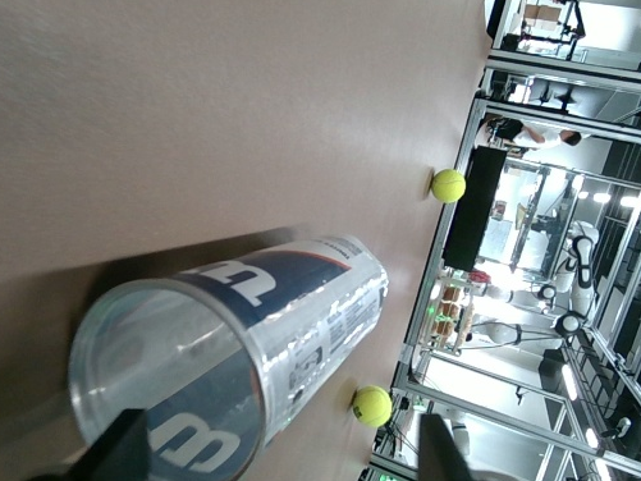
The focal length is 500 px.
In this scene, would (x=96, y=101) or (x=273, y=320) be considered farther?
(x=273, y=320)

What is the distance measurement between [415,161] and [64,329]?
0.646m

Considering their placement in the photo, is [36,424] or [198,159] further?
[198,159]

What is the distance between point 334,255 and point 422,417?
131 millimetres

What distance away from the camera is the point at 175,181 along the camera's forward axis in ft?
0.649

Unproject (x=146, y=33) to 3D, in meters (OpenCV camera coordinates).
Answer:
(-0.056, -0.067, 0.161)

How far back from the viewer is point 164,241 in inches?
7.90

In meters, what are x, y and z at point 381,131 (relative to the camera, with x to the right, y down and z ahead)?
(0.061, -0.109, 0.502)

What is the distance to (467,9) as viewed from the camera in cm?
81.9

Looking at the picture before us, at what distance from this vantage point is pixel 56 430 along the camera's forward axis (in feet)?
0.556

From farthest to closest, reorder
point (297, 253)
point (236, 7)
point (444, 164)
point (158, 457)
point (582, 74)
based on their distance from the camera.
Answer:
point (582, 74) > point (444, 164) > point (297, 253) > point (236, 7) > point (158, 457)

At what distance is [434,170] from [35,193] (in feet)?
3.054

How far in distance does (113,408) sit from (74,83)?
4.44 inches

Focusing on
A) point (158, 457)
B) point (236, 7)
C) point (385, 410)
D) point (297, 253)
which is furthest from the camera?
point (385, 410)

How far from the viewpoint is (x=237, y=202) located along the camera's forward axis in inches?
9.89

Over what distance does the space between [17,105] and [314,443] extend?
22.59 inches

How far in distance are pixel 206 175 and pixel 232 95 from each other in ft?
0.123

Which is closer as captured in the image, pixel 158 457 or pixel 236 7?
pixel 158 457

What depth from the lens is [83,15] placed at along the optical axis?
0.137 meters

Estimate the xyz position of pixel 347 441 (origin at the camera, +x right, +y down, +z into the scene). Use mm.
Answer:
(50, 375, 909)

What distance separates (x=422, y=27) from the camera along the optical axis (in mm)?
543

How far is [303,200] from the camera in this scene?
342 mm

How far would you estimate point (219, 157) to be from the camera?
0.733 ft
